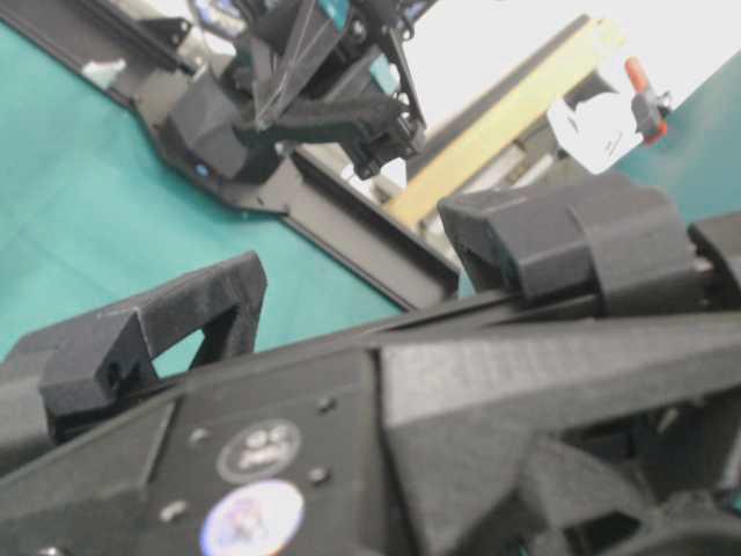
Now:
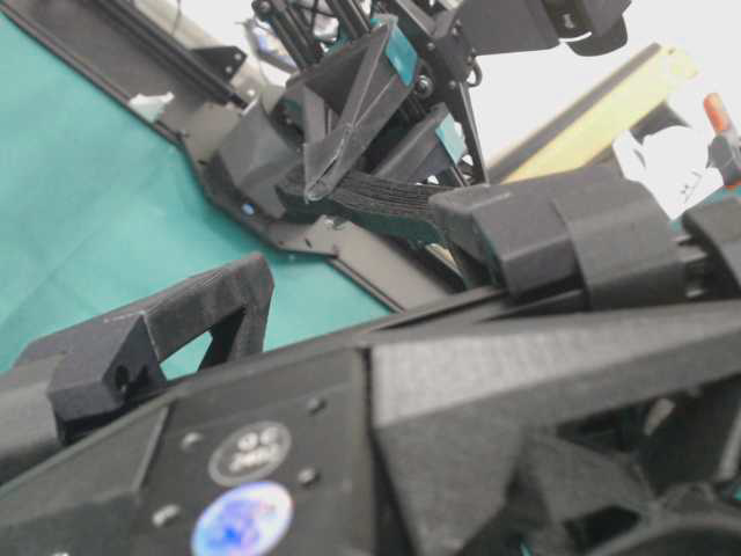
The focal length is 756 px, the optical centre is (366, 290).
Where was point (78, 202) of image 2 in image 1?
[40, 163]
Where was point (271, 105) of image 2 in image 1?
[220, 70]
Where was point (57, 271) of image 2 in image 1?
[25, 227]
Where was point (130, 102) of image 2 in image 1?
[83, 70]
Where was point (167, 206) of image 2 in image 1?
[124, 168]
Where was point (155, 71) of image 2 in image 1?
[105, 41]
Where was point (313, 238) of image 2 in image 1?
[264, 196]
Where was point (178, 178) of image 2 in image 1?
[133, 143]
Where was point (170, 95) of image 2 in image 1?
[122, 63]
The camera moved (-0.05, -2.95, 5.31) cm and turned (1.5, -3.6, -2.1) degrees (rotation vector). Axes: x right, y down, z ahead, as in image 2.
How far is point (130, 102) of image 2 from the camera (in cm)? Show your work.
Match in image 1: (83, 70)
Lens distortion: small
Without the rotation = (83, 70) rotated by (-1.5, 3.6, 2.1) degrees = (145, 87)
Parallax in x = 145 - 130 = 15 px
Pixels from centre = 145 - 366 = -221 px
Depth = (focal length * move right - pixels from centre * move ahead) / parallax = (756 * (-0.05) - (-221) * 5.31) / 15 = (-37.8 - (-1173.51)) / 15 = 1135.71 / 15 = 75.7 cm
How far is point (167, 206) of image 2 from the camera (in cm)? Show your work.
Match in image 1: (124, 168)
Lens distortion: small
Without the rotation = (124, 168) rotated by (-1.5, 3.6, 2.1) degrees = (180, 182)
Parallax in y = 182 - 206 = -24 px
Pixels from centre = 182 - 290 = -108 px
Depth = (focal length * move down - pixels from centre * move ahead) / parallax = (756 * (-2.95) - (-108) * 5.31) / (-24) = (-2230.2 - (-573.48)) / (-24) = -1656.72 / (-24) = 69.0 cm
